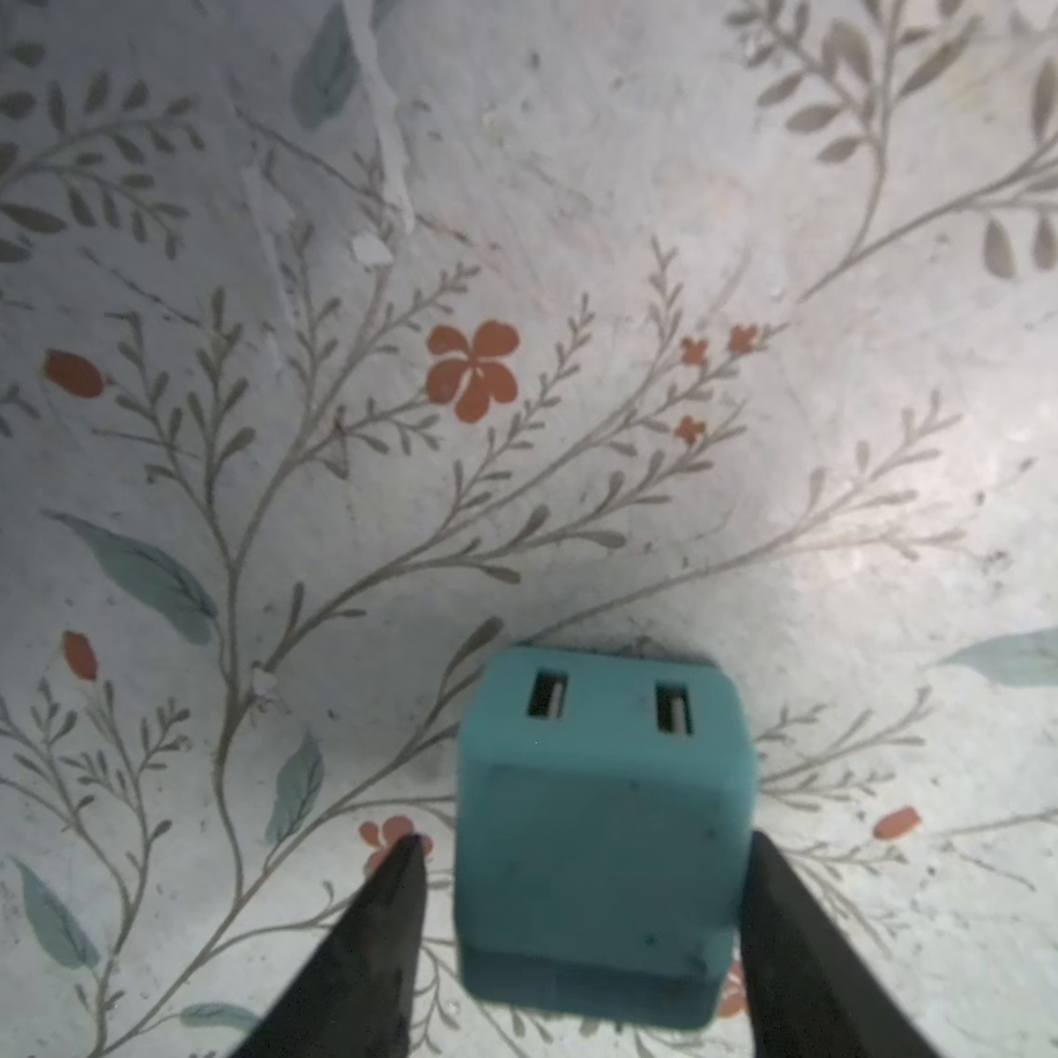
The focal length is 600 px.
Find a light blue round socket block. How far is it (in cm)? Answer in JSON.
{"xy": [605, 813], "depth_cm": 7.7}
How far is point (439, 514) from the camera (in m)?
0.093
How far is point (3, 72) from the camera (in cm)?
7.8
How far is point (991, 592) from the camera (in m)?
0.088
